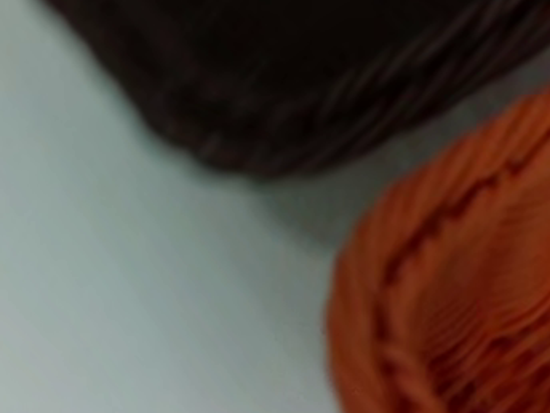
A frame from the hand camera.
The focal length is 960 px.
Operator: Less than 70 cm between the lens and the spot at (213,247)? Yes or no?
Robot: yes
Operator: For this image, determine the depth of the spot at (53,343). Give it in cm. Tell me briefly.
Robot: The depth of the spot at (53,343) is 27.7 cm.
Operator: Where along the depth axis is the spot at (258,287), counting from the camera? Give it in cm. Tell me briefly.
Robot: The spot at (258,287) is at a depth of 28.6 cm.
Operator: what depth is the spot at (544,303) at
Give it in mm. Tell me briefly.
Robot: The spot at (544,303) has a depth from the camera of 266 mm.
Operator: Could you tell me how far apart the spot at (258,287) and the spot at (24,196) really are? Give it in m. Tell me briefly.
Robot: The Euclidean distance from the spot at (258,287) to the spot at (24,196) measures 0.074 m.
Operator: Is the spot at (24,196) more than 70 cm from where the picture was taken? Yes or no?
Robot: no
